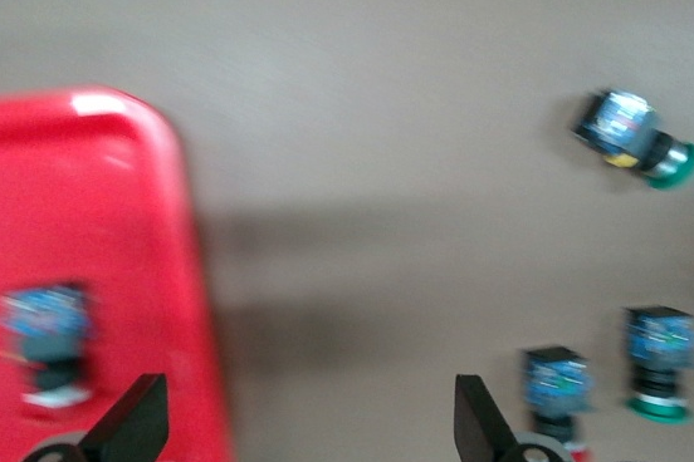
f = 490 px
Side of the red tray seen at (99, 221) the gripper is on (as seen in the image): right
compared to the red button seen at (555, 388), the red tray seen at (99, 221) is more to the left in this shot.
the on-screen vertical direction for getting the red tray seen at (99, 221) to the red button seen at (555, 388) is down
